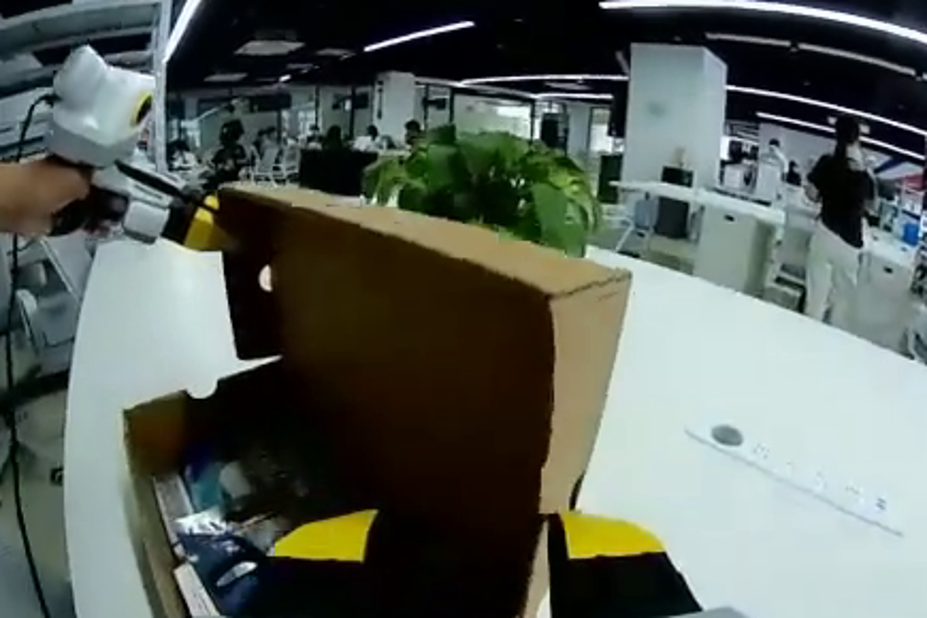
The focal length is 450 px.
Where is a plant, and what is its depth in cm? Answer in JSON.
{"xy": [521, 188], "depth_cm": 62.2}
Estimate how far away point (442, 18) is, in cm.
461.6
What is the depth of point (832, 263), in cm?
190.0
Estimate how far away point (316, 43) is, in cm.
515.4
